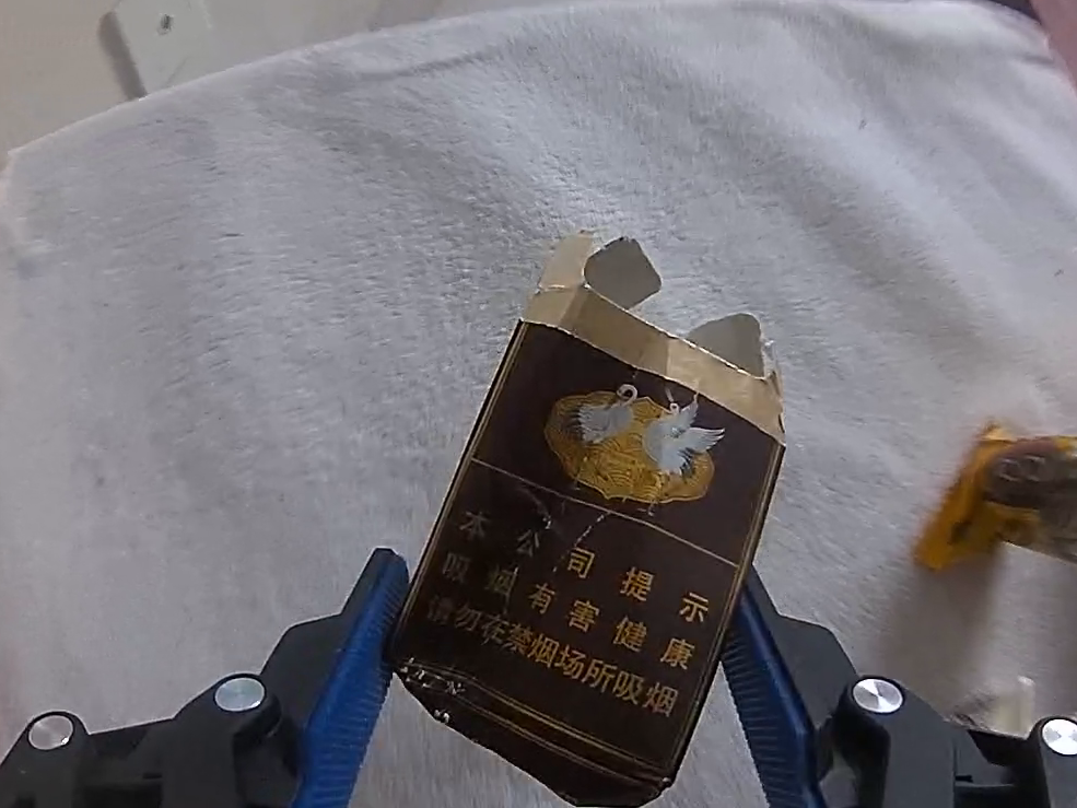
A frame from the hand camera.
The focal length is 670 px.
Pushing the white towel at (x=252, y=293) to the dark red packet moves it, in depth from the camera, closer
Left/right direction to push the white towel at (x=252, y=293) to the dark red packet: right.
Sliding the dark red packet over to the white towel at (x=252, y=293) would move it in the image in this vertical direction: up.
